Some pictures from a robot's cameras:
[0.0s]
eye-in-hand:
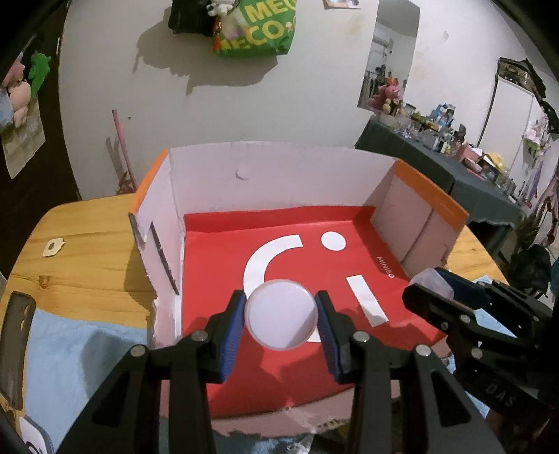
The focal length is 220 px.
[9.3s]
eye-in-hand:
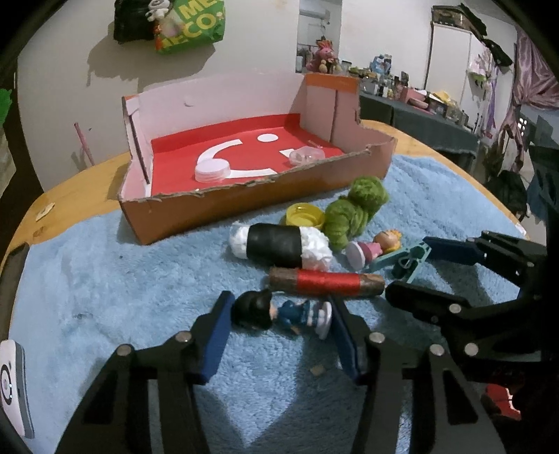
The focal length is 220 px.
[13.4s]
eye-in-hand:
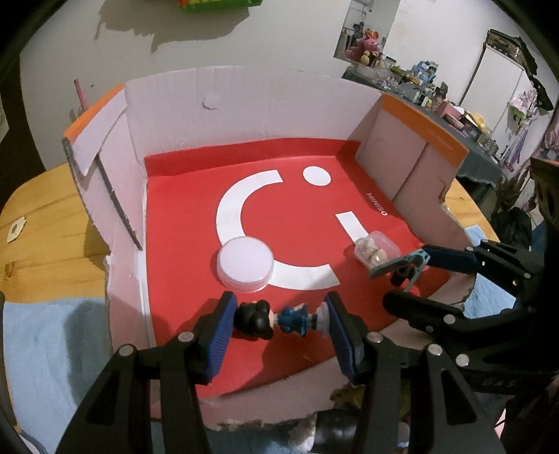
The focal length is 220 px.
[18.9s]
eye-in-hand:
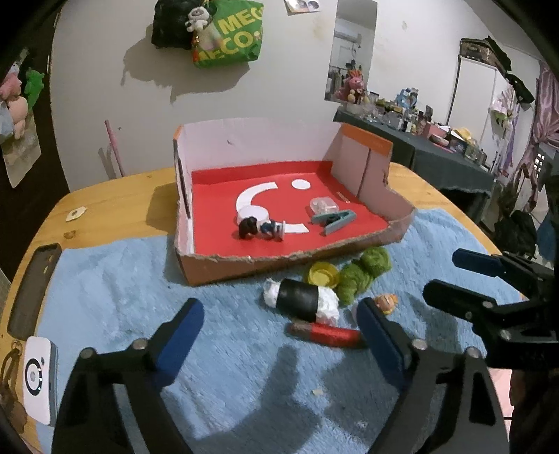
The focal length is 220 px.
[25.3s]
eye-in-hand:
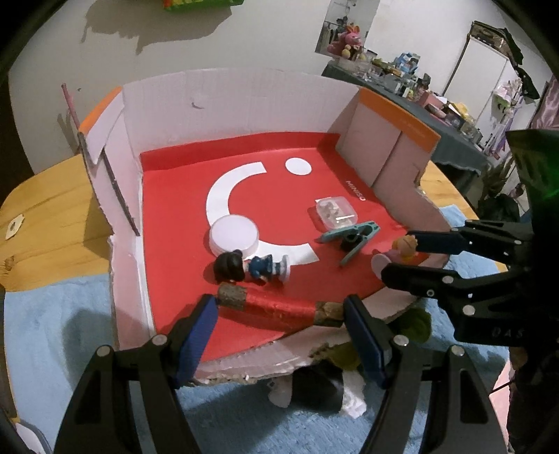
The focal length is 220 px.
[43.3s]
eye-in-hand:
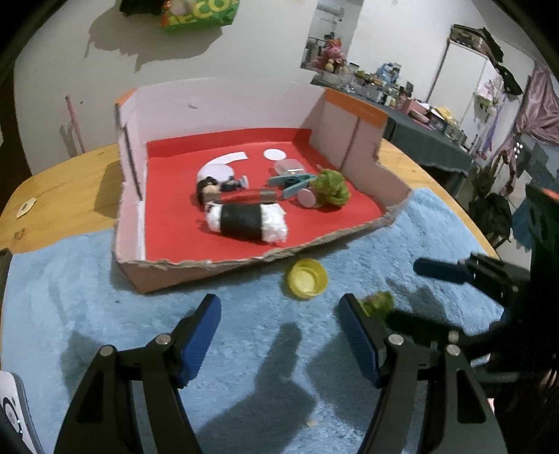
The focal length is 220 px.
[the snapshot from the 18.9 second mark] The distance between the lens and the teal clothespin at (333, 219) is 26 cm.
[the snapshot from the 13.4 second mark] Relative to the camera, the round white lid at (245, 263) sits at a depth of 14 cm.
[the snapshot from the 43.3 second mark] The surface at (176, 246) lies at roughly 16 cm from the camera.
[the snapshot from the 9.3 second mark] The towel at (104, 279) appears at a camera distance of 12 cm.
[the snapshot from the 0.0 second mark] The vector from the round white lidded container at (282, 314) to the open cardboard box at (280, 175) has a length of 16 cm.
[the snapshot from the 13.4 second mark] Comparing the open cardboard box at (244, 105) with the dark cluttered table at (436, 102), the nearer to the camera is the open cardboard box.
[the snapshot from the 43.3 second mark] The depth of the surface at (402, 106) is 102 cm.
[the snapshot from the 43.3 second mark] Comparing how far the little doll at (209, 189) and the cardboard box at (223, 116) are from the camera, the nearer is the little doll.
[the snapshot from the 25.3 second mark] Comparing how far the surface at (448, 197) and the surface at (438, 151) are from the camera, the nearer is the surface at (448, 197).
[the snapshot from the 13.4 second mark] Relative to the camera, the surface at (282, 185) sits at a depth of 21 cm.
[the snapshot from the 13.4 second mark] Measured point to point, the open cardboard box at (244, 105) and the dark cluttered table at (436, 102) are 135 cm apart.
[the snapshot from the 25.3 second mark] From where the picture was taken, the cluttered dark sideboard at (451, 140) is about 69 cm away.
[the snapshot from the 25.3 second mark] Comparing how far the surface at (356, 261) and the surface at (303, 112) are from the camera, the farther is the surface at (303, 112).
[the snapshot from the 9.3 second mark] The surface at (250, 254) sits 13 cm from the camera.
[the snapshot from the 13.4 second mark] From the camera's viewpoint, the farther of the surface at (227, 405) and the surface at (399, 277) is the surface at (399, 277).
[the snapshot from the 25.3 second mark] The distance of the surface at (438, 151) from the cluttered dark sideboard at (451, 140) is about 11 cm.
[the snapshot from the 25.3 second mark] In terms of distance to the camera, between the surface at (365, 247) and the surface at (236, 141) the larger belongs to the surface at (236, 141).
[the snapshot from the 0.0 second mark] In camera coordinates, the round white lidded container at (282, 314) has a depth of 10 cm.
